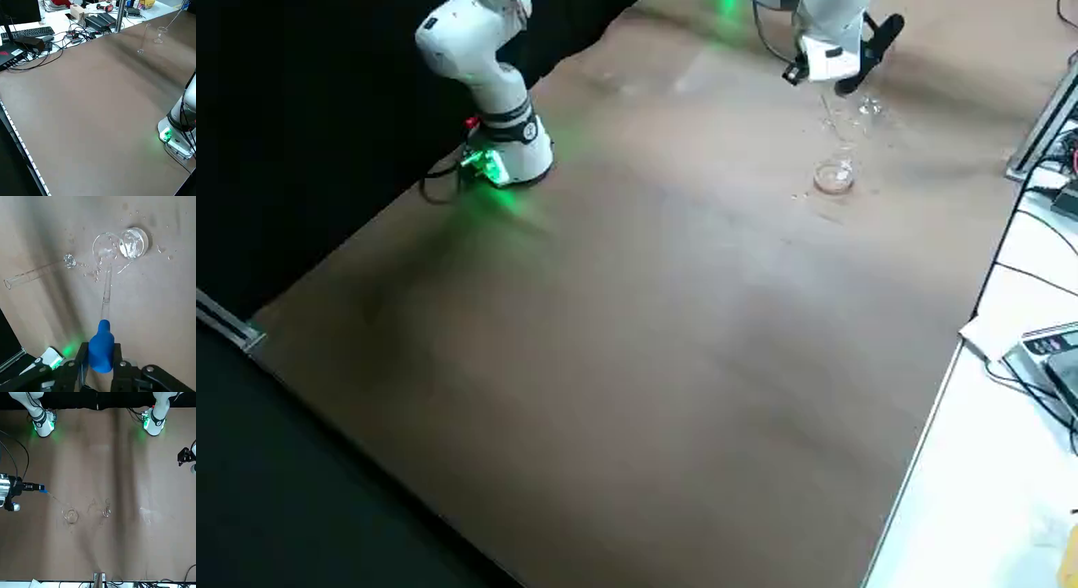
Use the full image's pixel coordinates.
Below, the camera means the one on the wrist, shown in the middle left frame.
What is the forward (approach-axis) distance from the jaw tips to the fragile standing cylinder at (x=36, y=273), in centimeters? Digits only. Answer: 34.9
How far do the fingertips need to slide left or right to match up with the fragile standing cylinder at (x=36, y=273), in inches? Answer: left by 8.8
